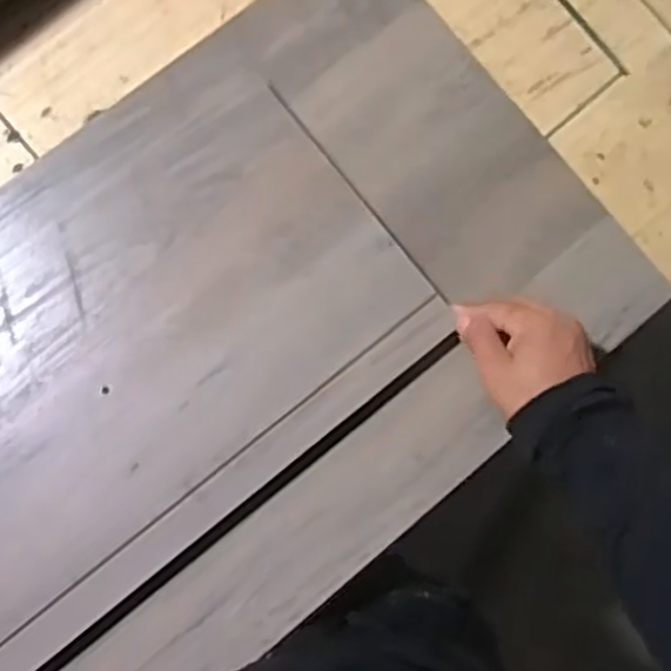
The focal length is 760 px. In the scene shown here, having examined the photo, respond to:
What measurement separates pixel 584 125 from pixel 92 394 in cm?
41.3

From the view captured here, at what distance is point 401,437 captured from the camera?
536mm

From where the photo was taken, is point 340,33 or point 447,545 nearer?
point 340,33

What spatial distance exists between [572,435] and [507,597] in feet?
2.96

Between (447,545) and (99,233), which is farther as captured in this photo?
(447,545)

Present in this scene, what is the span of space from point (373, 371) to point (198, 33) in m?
0.29

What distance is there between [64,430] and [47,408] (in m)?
0.02

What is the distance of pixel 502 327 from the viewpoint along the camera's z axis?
499 millimetres

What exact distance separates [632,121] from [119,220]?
392 millimetres

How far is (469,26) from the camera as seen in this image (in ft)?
1.96

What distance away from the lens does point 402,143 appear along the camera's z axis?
1.865 ft

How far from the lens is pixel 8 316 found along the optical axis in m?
0.52

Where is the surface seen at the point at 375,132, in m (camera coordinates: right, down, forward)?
(0.030, -0.149, 0.567)

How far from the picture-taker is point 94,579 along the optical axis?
0.50 m

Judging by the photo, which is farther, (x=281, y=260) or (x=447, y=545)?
(x=447, y=545)

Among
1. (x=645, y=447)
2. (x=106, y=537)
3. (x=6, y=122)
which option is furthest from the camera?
(x=645, y=447)

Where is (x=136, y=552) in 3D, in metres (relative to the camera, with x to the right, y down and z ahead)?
(-0.132, 0.146, 0.503)

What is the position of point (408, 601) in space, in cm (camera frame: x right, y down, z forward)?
(5.5, 20.0, 56.2)

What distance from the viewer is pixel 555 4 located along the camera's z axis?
0.60m

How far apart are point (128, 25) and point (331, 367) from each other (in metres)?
0.30

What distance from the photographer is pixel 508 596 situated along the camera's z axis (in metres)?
1.26

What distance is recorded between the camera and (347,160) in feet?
1.84

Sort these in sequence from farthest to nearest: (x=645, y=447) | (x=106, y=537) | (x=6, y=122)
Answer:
(x=645, y=447) > (x=6, y=122) > (x=106, y=537)
